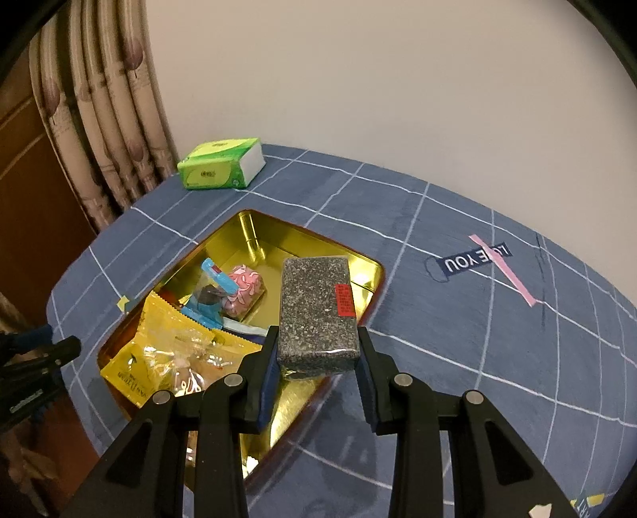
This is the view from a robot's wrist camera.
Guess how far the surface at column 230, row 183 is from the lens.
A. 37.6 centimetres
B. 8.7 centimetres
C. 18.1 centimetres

A. 37.6 centimetres

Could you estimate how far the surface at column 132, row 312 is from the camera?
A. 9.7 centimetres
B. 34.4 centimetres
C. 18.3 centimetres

C. 18.3 centimetres

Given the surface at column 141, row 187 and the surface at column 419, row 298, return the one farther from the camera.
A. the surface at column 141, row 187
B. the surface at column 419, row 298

A. the surface at column 141, row 187

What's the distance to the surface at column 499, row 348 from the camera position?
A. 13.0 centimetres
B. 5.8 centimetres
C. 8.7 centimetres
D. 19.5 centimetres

D. 19.5 centimetres

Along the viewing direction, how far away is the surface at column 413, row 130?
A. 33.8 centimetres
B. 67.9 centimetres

A. 33.8 centimetres

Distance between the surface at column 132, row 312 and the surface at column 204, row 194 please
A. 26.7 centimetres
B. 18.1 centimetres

A. 26.7 centimetres

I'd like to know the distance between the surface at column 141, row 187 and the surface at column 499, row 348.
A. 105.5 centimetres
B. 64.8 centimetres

A. 105.5 centimetres

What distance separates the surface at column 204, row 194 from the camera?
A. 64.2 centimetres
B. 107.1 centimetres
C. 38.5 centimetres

C. 38.5 centimetres

